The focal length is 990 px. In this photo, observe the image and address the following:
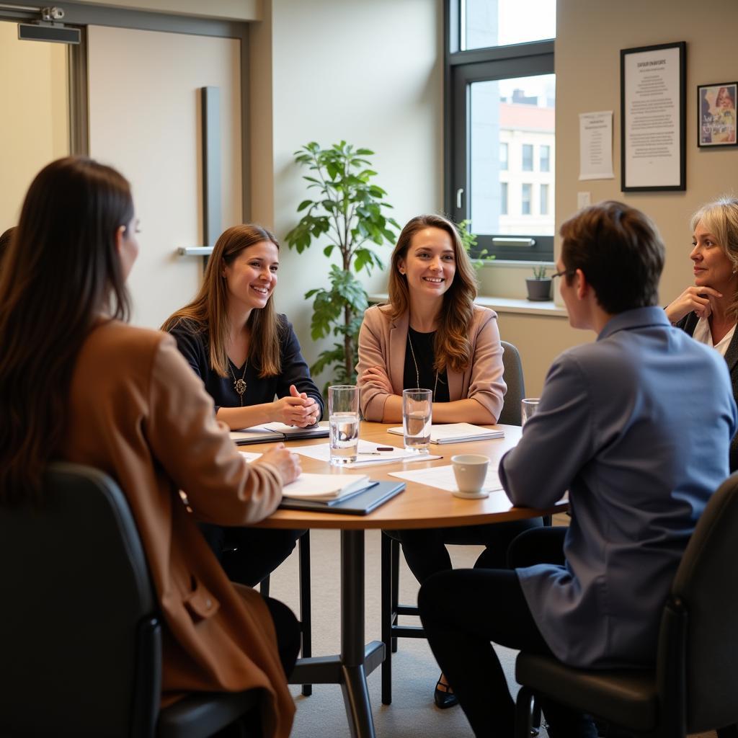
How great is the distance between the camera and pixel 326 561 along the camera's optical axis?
4.00 metres

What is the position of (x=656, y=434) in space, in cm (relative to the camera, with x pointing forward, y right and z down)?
(169, 49, 11)

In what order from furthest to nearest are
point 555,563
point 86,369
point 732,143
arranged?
point 732,143 > point 555,563 > point 86,369

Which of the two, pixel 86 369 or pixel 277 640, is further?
pixel 277 640

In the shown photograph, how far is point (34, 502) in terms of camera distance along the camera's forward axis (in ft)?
4.84

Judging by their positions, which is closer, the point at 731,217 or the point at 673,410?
the point at 673,410

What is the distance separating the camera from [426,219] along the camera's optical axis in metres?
3.13

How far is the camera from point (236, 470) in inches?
66.0

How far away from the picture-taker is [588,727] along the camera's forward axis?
2078mm

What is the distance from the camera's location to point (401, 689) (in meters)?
2.94

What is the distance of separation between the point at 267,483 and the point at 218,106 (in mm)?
3277

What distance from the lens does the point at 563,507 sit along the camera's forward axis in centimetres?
192

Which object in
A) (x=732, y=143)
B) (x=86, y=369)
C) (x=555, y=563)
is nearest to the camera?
(x=86, y=369)

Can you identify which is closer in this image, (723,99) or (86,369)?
(86,369)

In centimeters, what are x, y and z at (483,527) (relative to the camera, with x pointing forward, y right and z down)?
(268, 31, 43)

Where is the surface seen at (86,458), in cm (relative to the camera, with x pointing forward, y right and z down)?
(154, -44, 14)

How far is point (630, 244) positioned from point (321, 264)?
334cm

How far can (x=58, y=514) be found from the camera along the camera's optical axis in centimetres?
148

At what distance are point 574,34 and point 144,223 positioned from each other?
2.10m

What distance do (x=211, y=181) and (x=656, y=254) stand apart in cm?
325

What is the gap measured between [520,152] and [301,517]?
12.5ft

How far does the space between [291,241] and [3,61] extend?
1470 millimetres

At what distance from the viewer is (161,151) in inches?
178
